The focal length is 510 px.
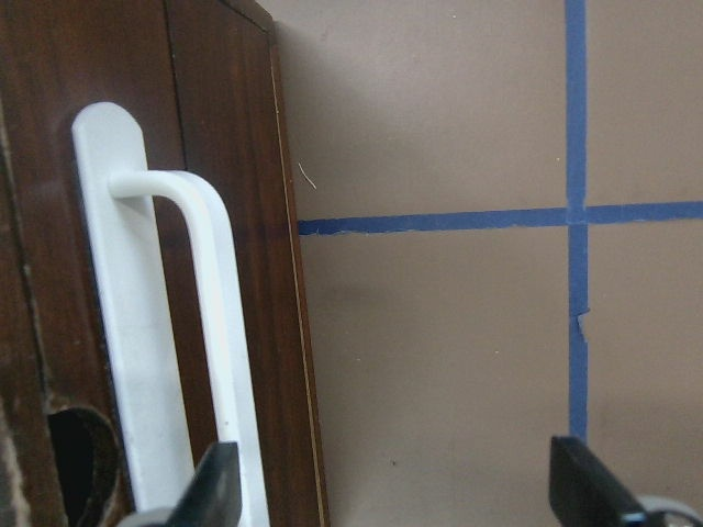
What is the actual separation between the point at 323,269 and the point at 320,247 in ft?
0.045

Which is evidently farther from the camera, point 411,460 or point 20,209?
point 411,460

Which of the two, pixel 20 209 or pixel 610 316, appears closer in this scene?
pixel 20 209

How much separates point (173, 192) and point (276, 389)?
0.152 metres

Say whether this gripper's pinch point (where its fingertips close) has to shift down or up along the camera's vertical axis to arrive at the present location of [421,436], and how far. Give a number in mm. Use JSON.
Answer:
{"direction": "down", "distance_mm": 49}

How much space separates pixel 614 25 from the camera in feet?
0.839

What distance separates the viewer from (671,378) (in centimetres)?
27.4

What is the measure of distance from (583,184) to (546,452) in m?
0.156

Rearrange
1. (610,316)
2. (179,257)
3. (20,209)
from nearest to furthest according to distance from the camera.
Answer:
(20,209) → (179,257) → (610,316)

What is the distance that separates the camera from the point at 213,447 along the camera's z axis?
5.46 inches

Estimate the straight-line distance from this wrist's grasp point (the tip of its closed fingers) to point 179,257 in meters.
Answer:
0.103

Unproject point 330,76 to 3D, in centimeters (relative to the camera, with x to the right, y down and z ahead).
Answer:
(-1.6, -10.7, 29.5)

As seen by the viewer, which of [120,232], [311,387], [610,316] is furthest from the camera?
[311,387]

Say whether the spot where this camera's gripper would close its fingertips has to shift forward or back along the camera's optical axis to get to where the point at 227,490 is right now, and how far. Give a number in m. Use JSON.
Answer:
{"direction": "back", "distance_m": 0.029}

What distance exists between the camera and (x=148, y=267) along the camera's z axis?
6.49 inches

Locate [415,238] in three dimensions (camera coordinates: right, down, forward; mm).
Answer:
(34, -13, 297)

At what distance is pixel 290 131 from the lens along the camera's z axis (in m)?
0.306

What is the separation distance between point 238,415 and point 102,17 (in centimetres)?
13.1

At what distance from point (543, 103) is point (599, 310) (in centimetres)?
11.6

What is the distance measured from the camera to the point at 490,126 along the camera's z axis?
0.278m

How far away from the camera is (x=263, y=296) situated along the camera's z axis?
0.261 meters

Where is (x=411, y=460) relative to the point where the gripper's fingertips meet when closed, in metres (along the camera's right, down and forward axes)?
(0.023, 0.066, 0.160)

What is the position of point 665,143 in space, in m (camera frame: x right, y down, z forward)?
(0.157, -0.060, 0.258)

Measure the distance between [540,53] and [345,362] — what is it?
209 millimetres

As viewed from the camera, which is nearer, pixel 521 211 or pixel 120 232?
pixel 120 232

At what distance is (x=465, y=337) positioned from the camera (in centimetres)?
29.9

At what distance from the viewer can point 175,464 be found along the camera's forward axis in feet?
0.573
